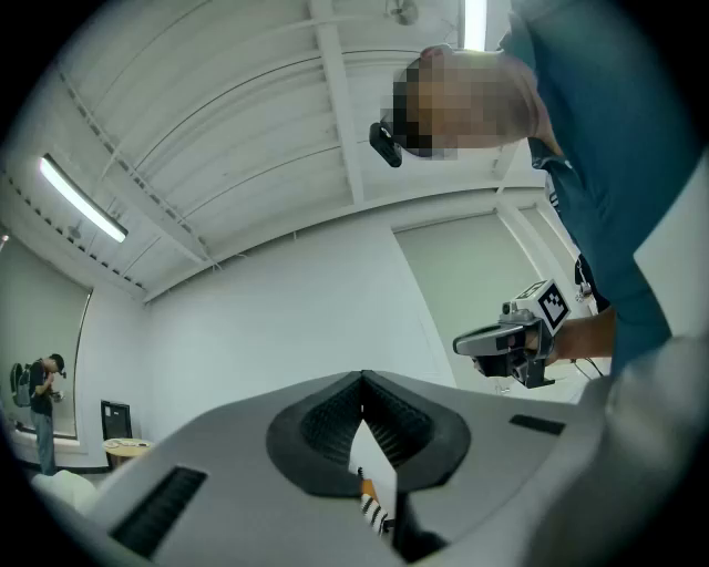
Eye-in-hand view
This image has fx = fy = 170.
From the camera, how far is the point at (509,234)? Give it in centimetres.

about 145.0cm

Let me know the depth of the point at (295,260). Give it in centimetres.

about 150.1cm

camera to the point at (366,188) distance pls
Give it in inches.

about 56.4in

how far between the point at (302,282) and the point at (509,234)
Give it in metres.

about 2.243m

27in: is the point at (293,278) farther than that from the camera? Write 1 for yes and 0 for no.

1

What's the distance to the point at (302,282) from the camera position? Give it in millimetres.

about 1388mm

